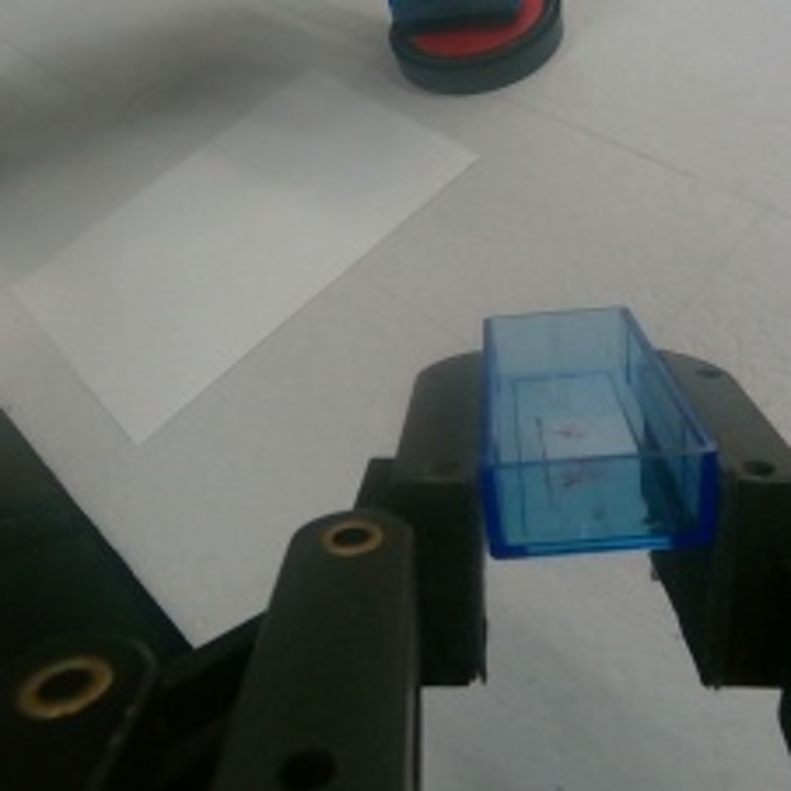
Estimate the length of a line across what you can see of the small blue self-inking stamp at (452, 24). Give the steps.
True span ≈ 6.5 cm
Edge pixels: (393, 24), (561, 24)
Span in the image = 561 - 393 = 168 px
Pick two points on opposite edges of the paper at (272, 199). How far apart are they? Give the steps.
True span ≈ 14.5 cm
Edge pixels: (76, 367), (380, 109)
Span in the image = sqrt((380 - 76)^2 + (367 - 109)^2) = 399 px
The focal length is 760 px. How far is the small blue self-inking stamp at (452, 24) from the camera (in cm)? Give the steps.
Depth = focal length * true span / span in the image = 760 * 6.5 / 168 = 29.4 cm
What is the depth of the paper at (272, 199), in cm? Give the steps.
Depth = focal length * true span / span in the image = 760 * 14.5 / 399 = 27.6 cm
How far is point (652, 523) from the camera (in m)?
0.079
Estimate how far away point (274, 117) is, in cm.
30.7
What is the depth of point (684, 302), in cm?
21.9
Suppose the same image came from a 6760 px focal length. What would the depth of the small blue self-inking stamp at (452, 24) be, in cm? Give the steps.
Depth = focal length * true span / span in the image = 6760 * 6.5 / 168 = 261.5 cm
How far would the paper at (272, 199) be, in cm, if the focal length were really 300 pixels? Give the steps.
Depth = focal length * true span / span in the image = 300 * 14.5 / 399 = 10.9 cm
